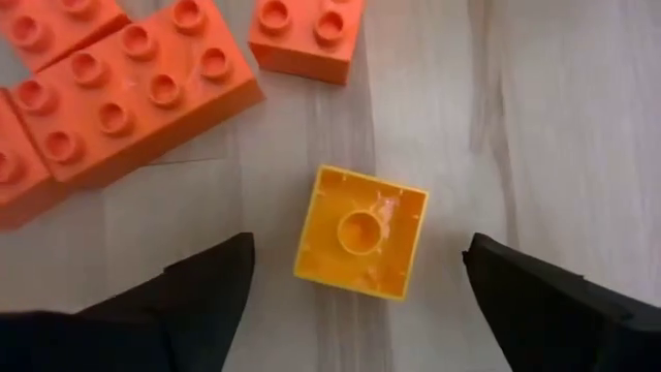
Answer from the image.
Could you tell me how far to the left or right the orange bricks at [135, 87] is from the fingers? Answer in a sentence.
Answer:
The lateral offset of the orange bricks at [135, 87] from the gripper fingertips is 7 cm left.
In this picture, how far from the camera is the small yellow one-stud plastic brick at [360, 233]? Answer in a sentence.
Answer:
In camera coordinates, the small yellow one-stud plastic brick at [360, 233] has a depth of 9 cm.
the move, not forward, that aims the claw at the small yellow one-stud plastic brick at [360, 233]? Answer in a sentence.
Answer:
To face the small yellow one-stud plastic brick at [360, 233] head-on, the hand should translate 0 cm left and 1 cm up.
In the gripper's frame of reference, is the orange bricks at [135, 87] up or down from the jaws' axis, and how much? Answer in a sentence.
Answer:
In the wrist camera image, the vertical offset of the orange bricks at [135, 87] from the gripper's pointing line is 5 cm up.
